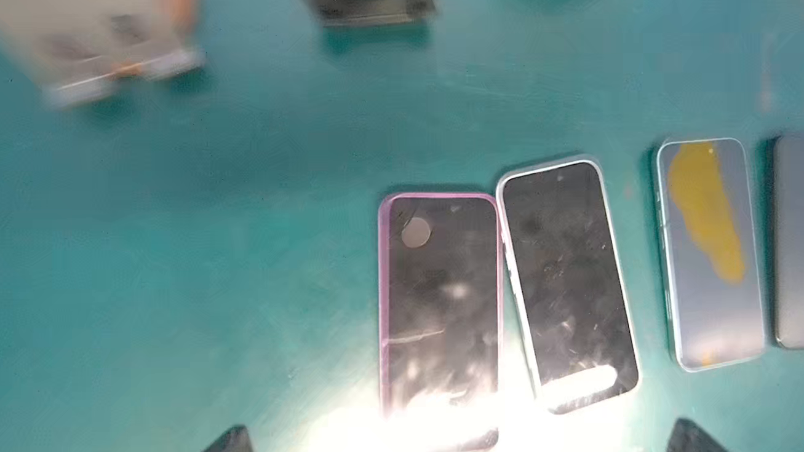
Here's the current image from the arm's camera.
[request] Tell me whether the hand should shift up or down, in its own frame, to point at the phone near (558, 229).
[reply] Down.
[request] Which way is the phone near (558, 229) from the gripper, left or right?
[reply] Right.
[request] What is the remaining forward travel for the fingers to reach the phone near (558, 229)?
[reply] ~158 mm.
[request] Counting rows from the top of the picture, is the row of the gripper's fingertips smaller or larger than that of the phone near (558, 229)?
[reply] Larger.
